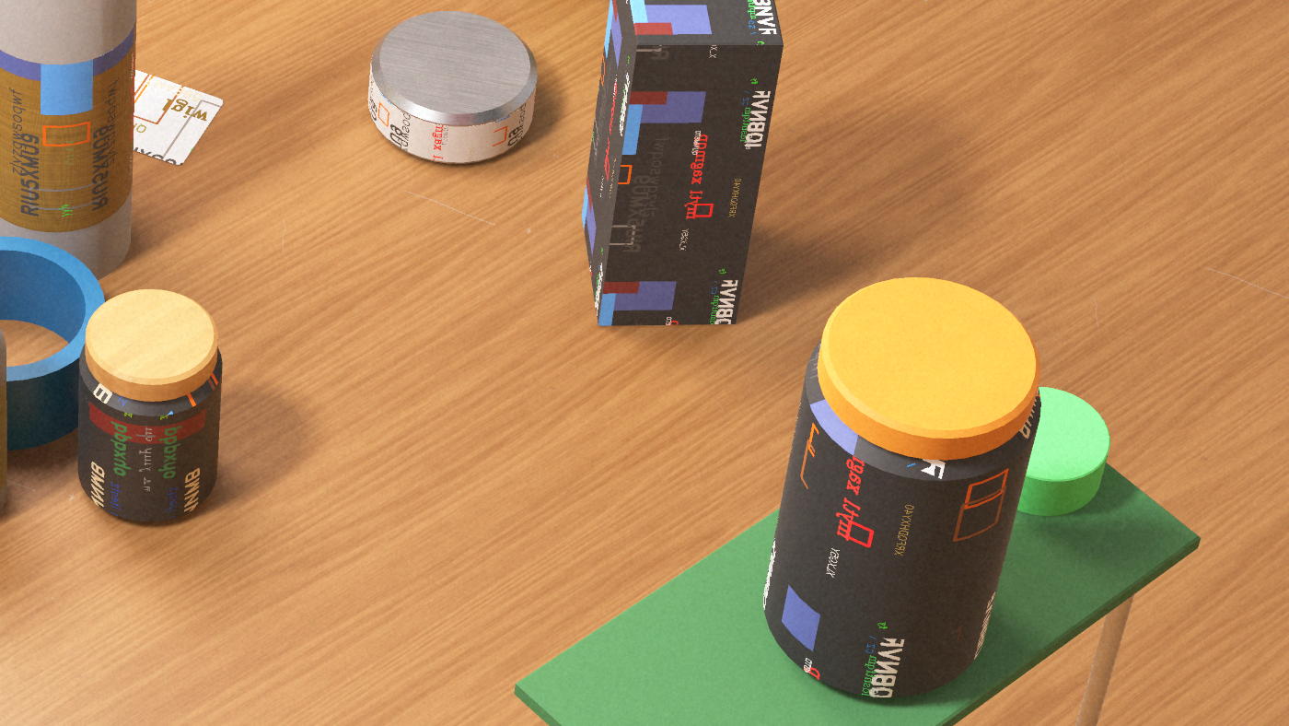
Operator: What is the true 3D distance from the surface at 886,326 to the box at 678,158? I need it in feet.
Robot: It comes to 1.8ft.
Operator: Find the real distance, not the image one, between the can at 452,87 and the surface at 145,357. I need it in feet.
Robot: That's roughly 1.0ft.
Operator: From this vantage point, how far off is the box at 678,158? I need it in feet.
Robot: About 6.7ft from the camera.
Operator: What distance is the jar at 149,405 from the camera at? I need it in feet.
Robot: 6.4ft from the camera.
